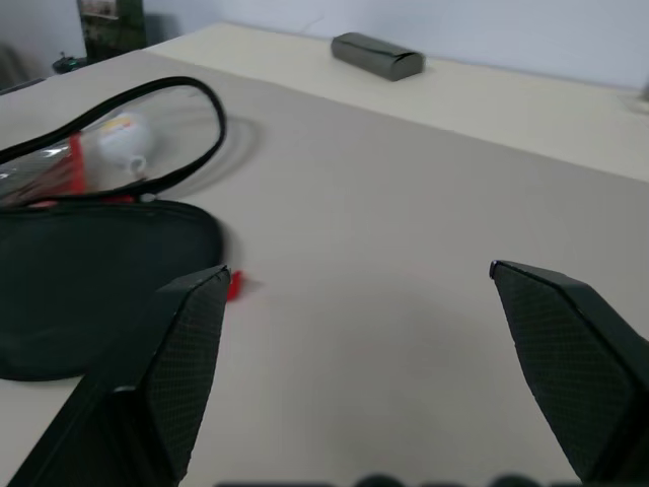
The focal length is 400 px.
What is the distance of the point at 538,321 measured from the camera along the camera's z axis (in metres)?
0.083

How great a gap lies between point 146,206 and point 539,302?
1.028 ft

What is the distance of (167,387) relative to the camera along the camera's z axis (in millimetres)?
64

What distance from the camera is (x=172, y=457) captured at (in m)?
0.066

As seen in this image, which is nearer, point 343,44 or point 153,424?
point 153,424

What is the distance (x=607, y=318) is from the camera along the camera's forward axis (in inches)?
2.70

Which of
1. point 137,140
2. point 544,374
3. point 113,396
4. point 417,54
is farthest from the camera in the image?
point 417,54

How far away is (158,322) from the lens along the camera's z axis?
0.068 meters

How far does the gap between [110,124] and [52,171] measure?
71mm

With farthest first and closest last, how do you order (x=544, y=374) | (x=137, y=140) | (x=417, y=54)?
(x=417, y=54), (x=137, y=140), (x=544, y=374)

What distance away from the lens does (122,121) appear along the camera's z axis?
394mm

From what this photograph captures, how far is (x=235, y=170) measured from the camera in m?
0.385

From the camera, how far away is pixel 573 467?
72 mm

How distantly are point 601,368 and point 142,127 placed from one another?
421 mm

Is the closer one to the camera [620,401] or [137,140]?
[620,401]

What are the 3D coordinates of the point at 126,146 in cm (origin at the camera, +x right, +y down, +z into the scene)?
(-18.7, -9.5, 38.4)

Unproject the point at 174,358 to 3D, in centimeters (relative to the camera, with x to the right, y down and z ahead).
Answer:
(-2.4, 1.9, 6.7)

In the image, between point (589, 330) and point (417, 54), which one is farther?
point (417, 54)

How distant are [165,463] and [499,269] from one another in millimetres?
84

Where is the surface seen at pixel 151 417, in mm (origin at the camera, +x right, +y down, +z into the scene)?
(-25, 26, 60)

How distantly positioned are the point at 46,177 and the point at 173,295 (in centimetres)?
38.5

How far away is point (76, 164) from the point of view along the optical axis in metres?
0.388

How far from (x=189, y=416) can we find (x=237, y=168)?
337mm
